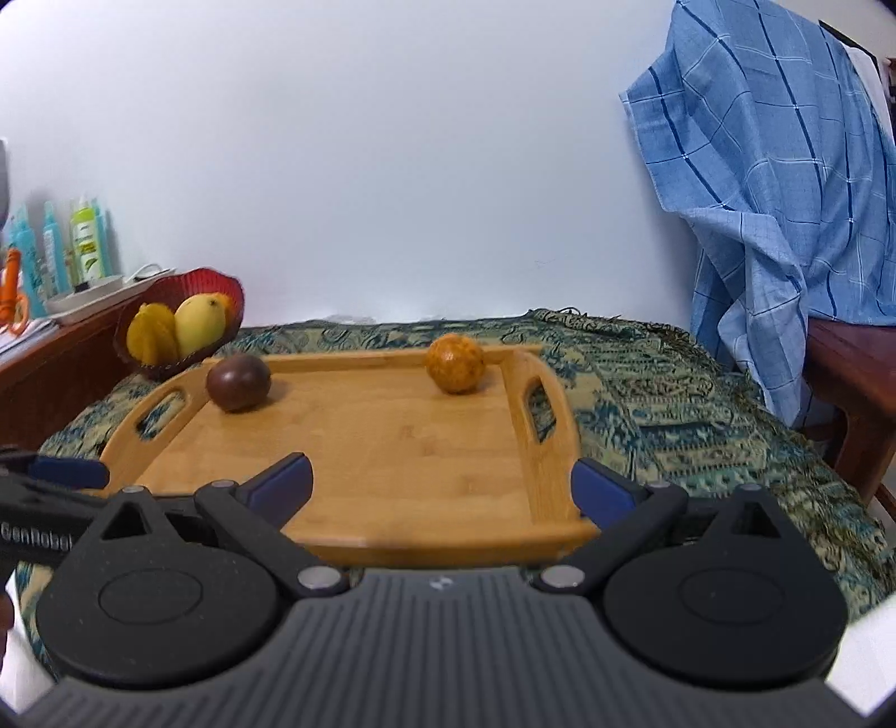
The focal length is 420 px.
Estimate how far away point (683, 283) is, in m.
0.665
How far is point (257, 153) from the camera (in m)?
0.618
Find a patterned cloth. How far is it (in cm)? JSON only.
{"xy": [757, 130], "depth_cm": 39.7}
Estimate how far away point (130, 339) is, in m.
0.435
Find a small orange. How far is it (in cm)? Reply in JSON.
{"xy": [455, 360], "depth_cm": 34.5}
